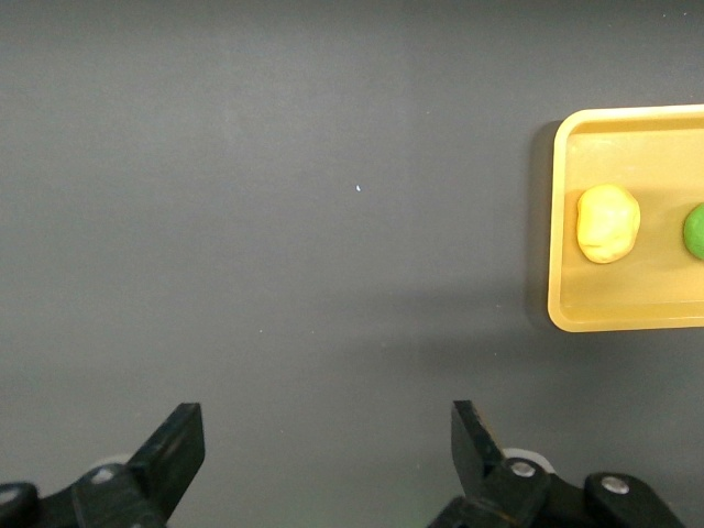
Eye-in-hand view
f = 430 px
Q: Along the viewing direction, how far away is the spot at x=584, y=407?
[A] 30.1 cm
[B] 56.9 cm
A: B
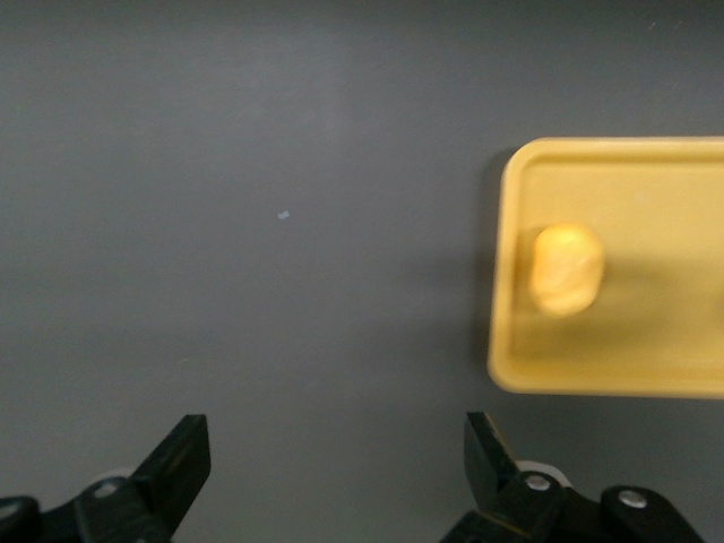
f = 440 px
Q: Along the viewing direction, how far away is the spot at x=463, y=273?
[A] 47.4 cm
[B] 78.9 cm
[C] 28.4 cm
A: A
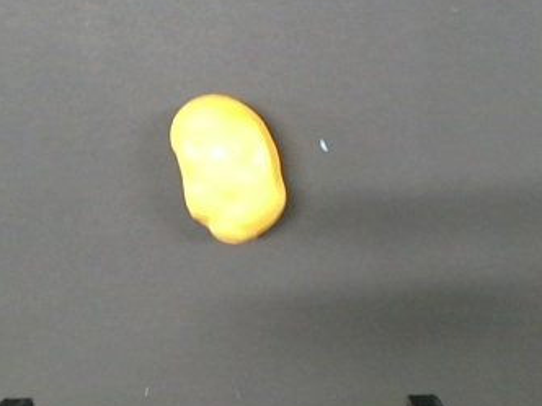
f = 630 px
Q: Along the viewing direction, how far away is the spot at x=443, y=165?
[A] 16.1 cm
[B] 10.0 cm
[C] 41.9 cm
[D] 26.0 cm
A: C
